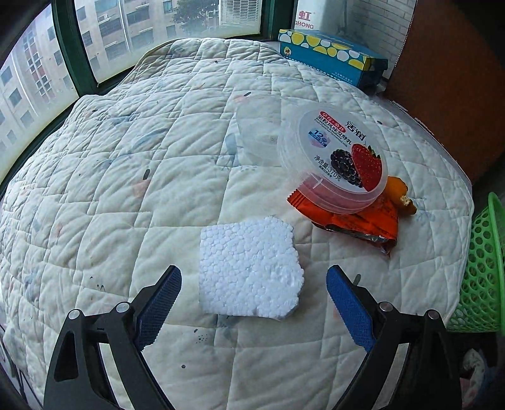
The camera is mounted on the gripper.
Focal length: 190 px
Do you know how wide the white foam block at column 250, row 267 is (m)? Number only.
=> 0.062
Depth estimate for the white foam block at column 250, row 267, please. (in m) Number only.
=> 0.113
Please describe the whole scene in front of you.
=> A white quilted cloth with dark and bluish stains covers the surface, and a white foam block lies between my two gripper fingers. Beyond it are a plastic tub with a fruit label and a shiny orange-red wrapper, with a blue and yellow patterned box near the far edge. A green perforated basket is on the right, and buildings are visible through the windows at the back.
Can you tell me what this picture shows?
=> My open gripper is over a stained white quilted cloth holding a white foam block, a clear plastic tub with berries on its label and a shiny orange-red wrapper.
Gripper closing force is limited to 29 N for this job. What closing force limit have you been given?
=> My closing force limit is 29 N.
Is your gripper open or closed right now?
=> It is open.
